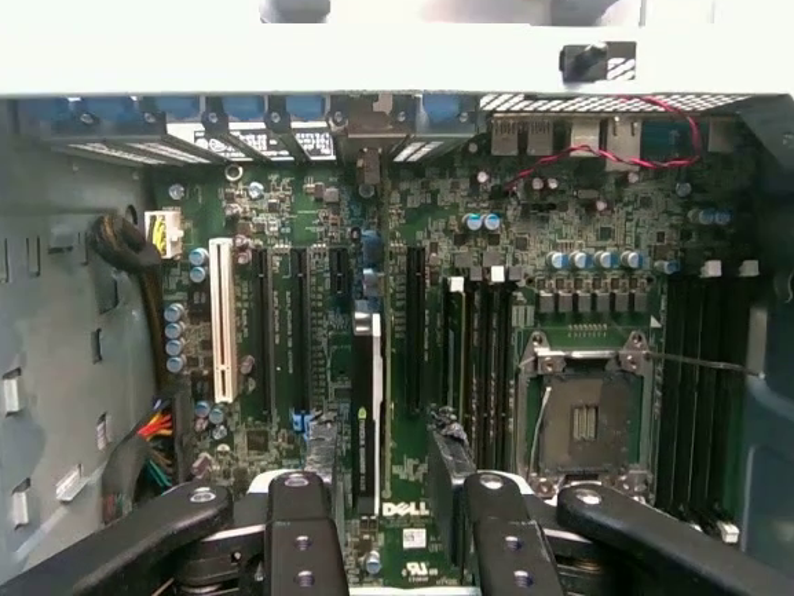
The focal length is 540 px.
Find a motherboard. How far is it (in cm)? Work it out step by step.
Location: (467, 248)
Endpoints: (193, 394), (726, 312)
Span in pixels = √((726 − 193)² + (394 − 312)²) = 539 px
True span ≈ 29.5 cm
Depth = focal length × true span ÷ span in pixels = 540 × 29.5 ÷ 539 = 29.6 cm
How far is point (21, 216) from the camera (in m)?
0.180
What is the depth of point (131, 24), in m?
0.132
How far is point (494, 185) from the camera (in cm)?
28.6
